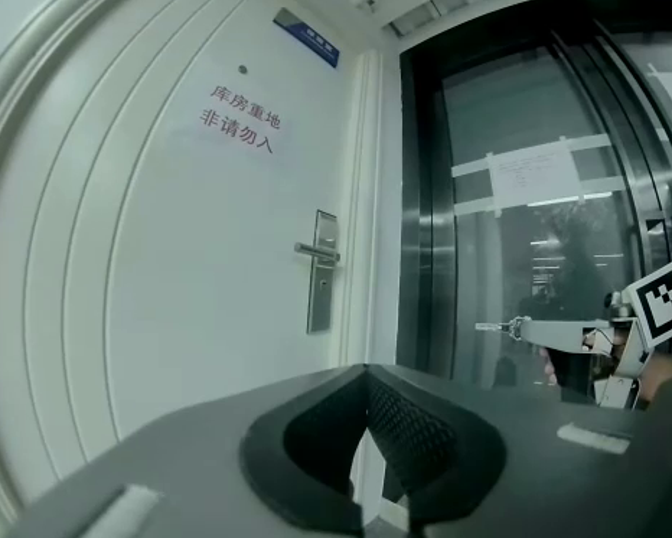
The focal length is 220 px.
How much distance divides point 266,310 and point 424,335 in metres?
0.60

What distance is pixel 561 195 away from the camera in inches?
19.73

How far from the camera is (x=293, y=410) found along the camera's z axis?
2.71 inches

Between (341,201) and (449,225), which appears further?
(449,225)

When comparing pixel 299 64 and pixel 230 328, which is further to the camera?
pixel 299 64

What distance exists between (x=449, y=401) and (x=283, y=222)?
519 millimetres

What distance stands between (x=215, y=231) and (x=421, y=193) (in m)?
0.75

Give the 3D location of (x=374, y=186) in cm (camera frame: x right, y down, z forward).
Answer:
(12.4, -27.6, 68.7)

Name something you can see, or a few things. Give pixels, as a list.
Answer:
- key [495, 326]

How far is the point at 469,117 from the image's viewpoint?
77.3 centimetres

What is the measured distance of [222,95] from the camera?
15.97 inches

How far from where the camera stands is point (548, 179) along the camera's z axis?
1.748ft

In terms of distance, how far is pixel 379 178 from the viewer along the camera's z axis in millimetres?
710

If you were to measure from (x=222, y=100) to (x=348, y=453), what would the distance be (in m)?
0.64

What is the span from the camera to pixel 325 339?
600mm

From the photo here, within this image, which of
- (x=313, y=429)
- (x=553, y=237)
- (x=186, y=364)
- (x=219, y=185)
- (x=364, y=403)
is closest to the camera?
(x=313, y=429)

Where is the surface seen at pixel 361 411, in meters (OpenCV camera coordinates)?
(0.011, 0.072, 0.098)

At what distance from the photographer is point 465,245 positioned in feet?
2.48
